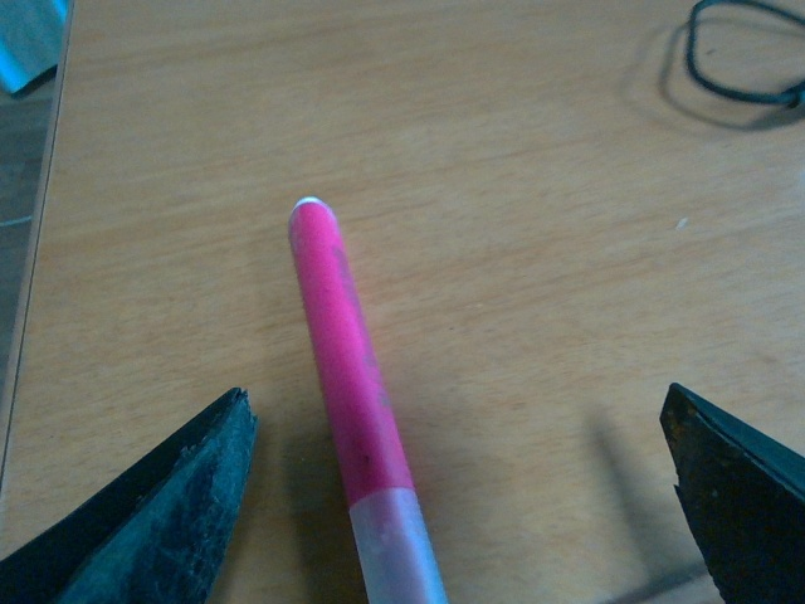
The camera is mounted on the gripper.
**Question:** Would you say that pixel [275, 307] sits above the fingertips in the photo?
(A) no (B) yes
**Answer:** B

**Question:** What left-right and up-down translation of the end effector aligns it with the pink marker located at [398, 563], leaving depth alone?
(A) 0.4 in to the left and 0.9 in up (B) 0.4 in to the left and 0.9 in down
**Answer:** B

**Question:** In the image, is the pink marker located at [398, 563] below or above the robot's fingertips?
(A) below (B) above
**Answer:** A

